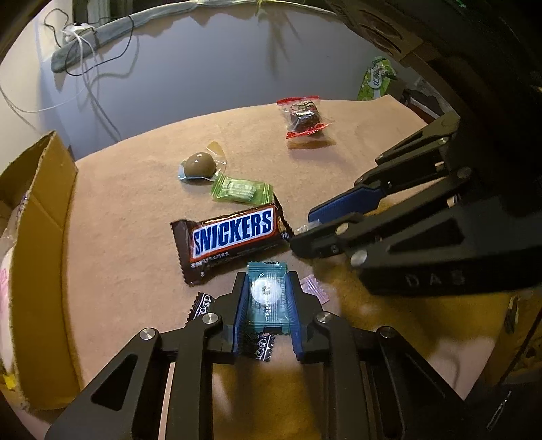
[request] What's the depth to the dark wrapper seen at (202, 305) (centimetres)? Format: JSON
[reply] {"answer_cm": 11.5}
[request] Along the viewing direction, how far away is the spot seen at (266, 294) (centimetres)? Format: JSON
[reply] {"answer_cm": 11.7}
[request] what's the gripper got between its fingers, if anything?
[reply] it has a small light blue wrapped piece at its blue fingertips.
[request] hey which is further back, the surface at (129, 160) or the surface at (100, 248)
Format: JSON
[reply] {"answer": "surface at (129, 160)"}
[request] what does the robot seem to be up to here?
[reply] it looks like it's picking up small wrapped treats from the table.
[request] Of the small pink wrapper seen at (315, 288) and the surface at (217, 167), which is a longer way from the camera? Format: JSON
[reply] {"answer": "surface at (217, 167)"}
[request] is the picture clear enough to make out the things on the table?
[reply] yes, it's lit well enough and sharp enough to read the big lettering on a wrapper.
